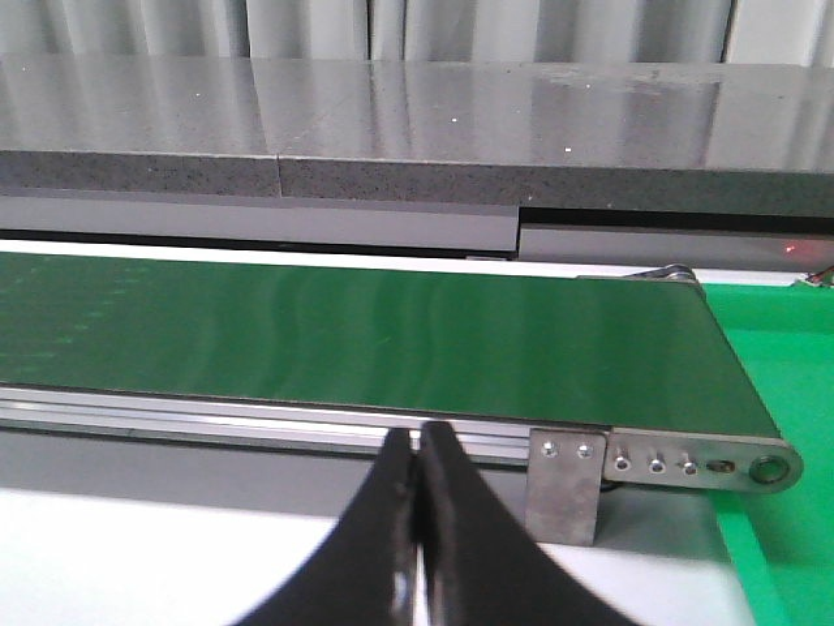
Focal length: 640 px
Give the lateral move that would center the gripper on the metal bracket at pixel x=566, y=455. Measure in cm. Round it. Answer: Right by 7 cm
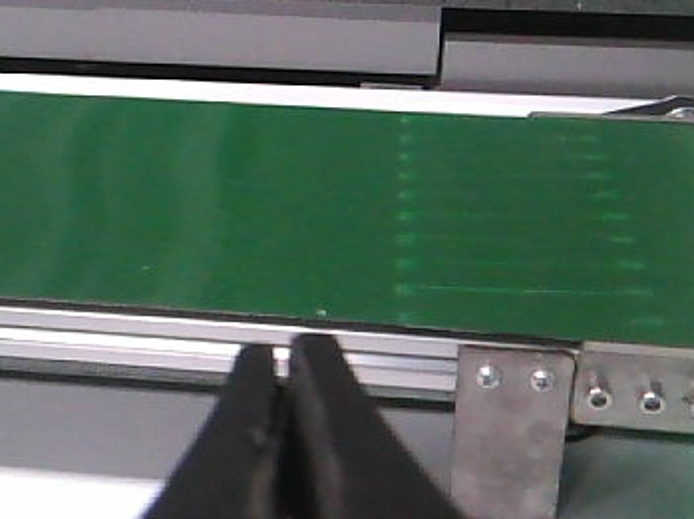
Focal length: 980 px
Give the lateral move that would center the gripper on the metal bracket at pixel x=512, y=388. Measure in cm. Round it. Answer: Right by 7 cm
